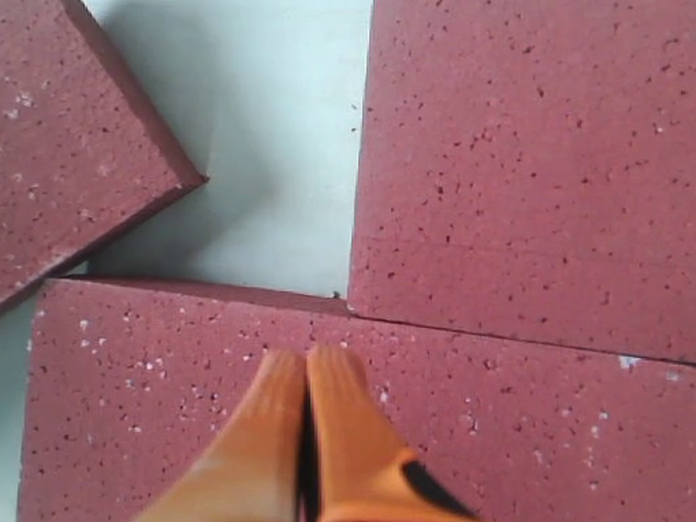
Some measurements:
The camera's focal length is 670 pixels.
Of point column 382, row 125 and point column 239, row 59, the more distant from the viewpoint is point column 239, row 59.
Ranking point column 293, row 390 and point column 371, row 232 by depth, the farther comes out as point column 371, row 232.
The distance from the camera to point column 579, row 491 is 211 millimetres.
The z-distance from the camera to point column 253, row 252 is 291 millimetres.
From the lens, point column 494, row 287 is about 214 millimetres away.
